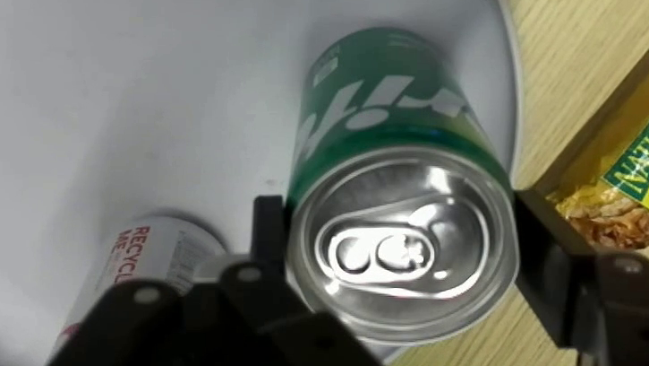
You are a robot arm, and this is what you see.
If the silver can seen at (158,249) rolls and bumps the green Sprite can seen at (401,238), does the green Sprite can seen at (401,238) get pushed right or left as the camera sees it?
Answer:
right
With pixel x growing to the right, is the x of the silver can seen at (158,249) minus the x of the green Sprite can seen at (401,238) positive or negative?
Answer:
negative
If a point cloud filter discards everything nearer than a cutoff distance, which of the green Sprite can seen at (401,238) or the silver can seen at (158,249) could survive while the other is cut?
Answer:
the silver can
If this photo were cropped to just its left half, would most of the round grey plate seen at (79,0) survive the crop?
Answer:
yes
In a re-render with exponential distance fog, which would show stronger contrast, the green Sprite can seen at (401,238) or the silver can seen at (158,249)?
Answer:
the green Sprite can
If this photo were flipped top-to-bottom, on which side would the round grey plate seen at (79,0) appear, right or left?
Answer:
left
